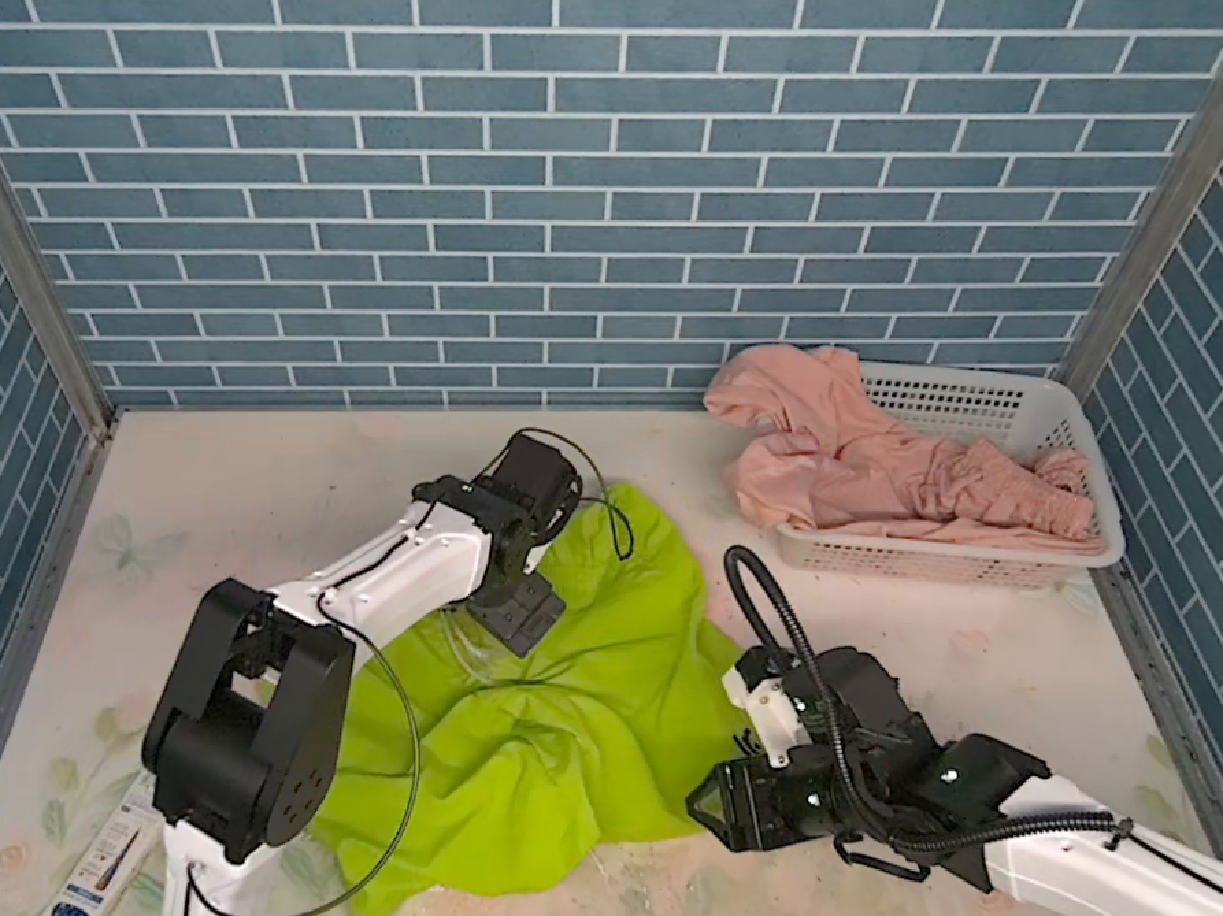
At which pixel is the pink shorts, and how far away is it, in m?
(807, 448), 1.102 m
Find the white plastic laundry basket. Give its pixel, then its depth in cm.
(1036, 414), 114.9 cm
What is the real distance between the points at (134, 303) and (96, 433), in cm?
20.8
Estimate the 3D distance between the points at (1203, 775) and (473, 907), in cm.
73.0
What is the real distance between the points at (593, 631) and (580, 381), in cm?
35.9
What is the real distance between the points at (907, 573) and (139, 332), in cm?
91.6
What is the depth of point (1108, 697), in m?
1.001
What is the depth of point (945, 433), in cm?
118.4
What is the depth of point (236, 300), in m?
1.159
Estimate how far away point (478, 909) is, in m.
0.862
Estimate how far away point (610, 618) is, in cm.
105.2
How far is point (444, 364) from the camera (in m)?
1.240
